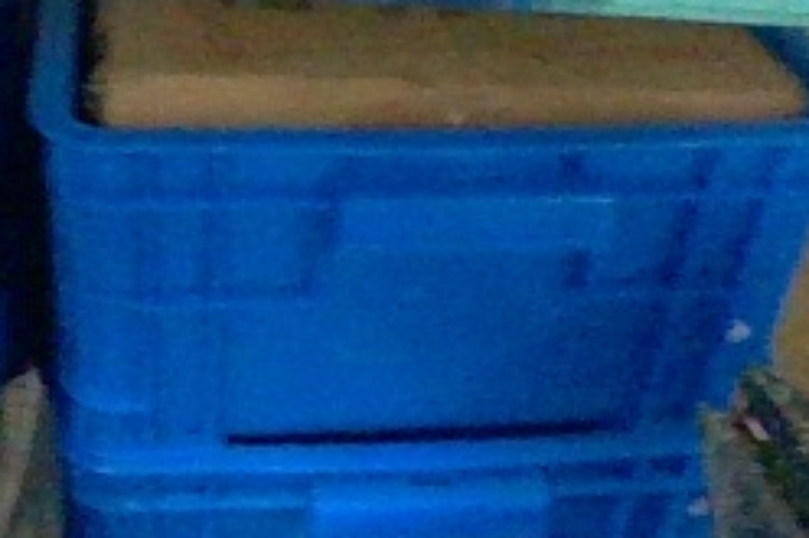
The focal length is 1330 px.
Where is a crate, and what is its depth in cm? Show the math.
Position in the image: (265, 285)
Opposite edges: (52, 217), (801, 258)
Size in pixels = √((801 - 52)² + (258 - 217)²) = 750 px
Physical size ≈ 30.5 cm
Distance = focal length × physical size / size in pixels = 1330 × 30.5 / 750 = 54.1 cm
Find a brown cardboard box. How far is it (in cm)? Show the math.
Position in the image: (181, 57)
Opposite edges: (99, 60), (774, 60)
Size in pixels = 774 - 99 = 675 px
Physical size ≈ 28.2 cm
Distance = focal length × physical size / size in pixels = 1330 × 28.2 / 675 = 55.6 cm
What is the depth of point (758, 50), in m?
0.564
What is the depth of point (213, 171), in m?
0.486
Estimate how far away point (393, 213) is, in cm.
49.0
